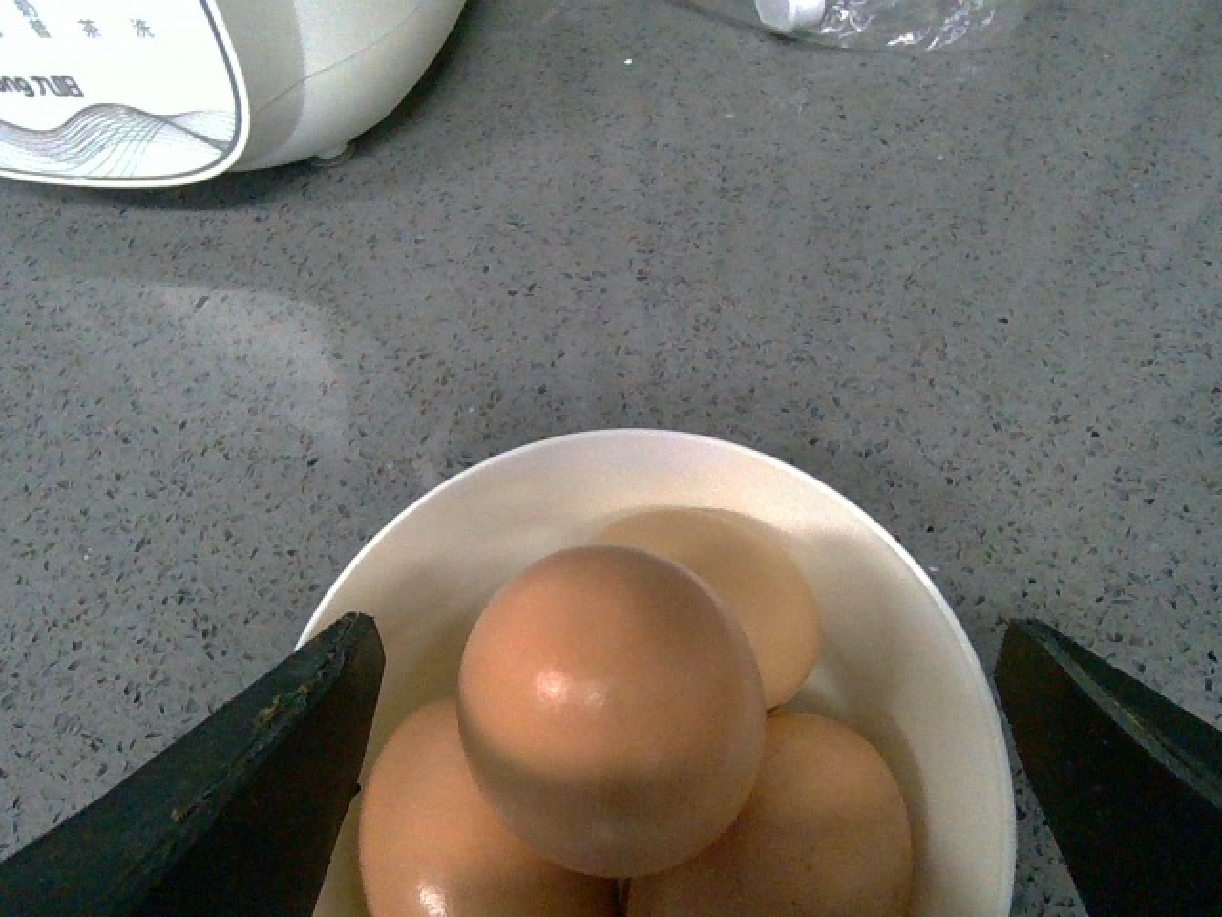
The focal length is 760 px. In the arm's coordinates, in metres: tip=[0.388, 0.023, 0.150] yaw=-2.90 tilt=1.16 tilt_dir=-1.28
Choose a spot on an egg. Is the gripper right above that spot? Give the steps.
Egg: pixel (613, 692)
Going straight down, the gripper lands at: (671, 638)
Error right in the image: about -0.007 m
Error up in the image: about -0.010 m
Image right, in the arm's axes = (cos(yaw), sin(yaw)) = (cos(-2.90), sin(-2.90)) = (-0.971, -0.239)
Image up, in the arm's axes = (-sin(yaw), cos(yaw)) = (0.239, -0.971)
Move = error right * image right + error up * image up = -0.007 * (-0.971, -0.239) + (-0.010) * (0.239, -0.971) = (0.004, 0.011) m
Goal = tip + move = (0.388, 0.023) + (0.004, 0.011) = (0.392, 0.034) m
Distance to move = sqrt(0.004^2 + 0.011^2) = 0.012 m
Lined up (within 0.02 m)? 0.012 < 0.02, so yes
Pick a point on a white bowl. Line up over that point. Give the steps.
White bowl: pixel (898, 673)
Going straight down, the gripper lands at: (671, 638)
Error right in the image: about 0.040 m
Error up in the image: about 0.011 m, ignoring height (the point only appears below the landing spot because of the viewpoint)
Image right, in the arm's axes = (cos(yaw), sin(yaw)) = (cos(-2.90), sin(-2.90)) = (-0.971, -0.239)
Image up, in the arm's axes = (-sin(yaw), cos(yaw)) = (0.239, -0.971)
Move = error right * image right + error up * image up = 0.040 * (-0.971, -0.239) + 0.011 * (0.239, -0.971) = (-0.036, -0.020) m
Goal = tip + move = (0.388, 0.023) + (-0.036, -0.020) = (0.352, 0.003) m
Distance to move = sqrt((-0.036)^2 + (-0.020)^2) = 0.041 m
Lined up before moving (within 0.02 m)? 0.041 >= 0.02, so no
